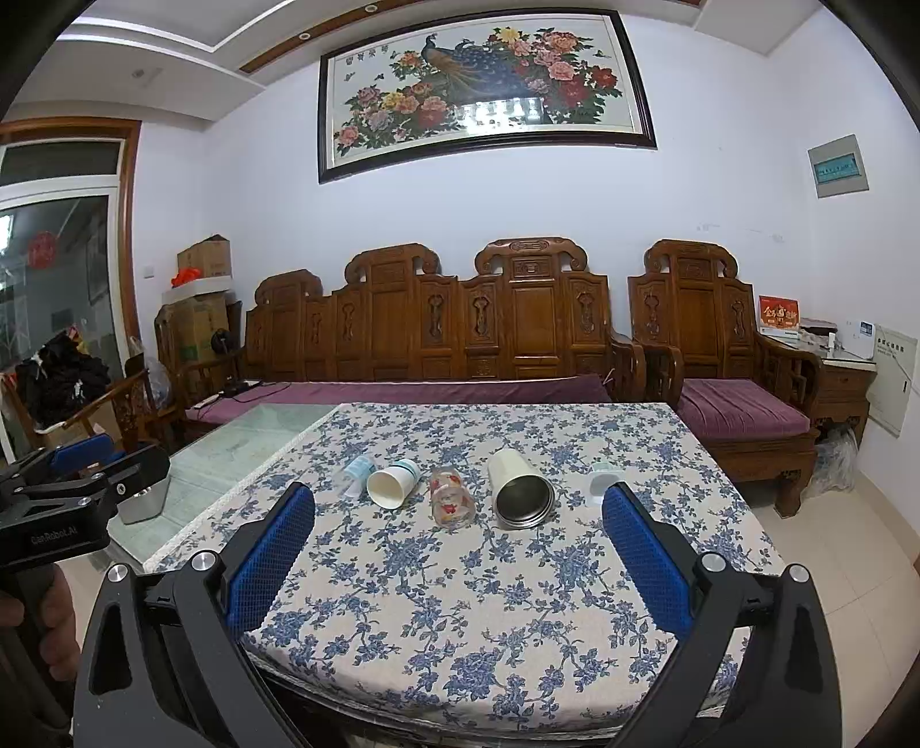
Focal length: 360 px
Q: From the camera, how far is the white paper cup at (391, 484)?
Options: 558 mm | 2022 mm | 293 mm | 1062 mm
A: 558 mm
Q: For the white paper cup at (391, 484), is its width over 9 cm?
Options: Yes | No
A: No
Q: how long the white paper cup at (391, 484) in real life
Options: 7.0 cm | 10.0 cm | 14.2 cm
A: 10.0 cm
